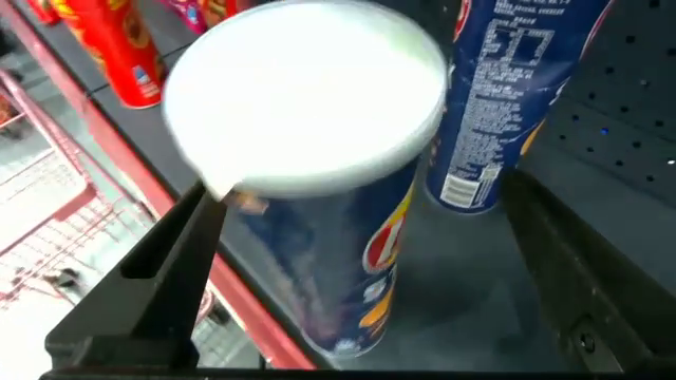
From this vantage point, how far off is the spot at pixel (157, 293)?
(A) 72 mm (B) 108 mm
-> A
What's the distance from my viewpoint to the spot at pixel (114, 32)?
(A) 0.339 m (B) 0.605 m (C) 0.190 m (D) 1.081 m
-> A
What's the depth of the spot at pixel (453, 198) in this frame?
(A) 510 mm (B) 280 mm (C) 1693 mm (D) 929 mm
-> B
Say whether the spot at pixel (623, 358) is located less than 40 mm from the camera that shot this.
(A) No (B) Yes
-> A
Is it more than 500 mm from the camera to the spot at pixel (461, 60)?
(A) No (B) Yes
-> A
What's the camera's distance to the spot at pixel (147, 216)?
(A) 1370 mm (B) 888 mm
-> A
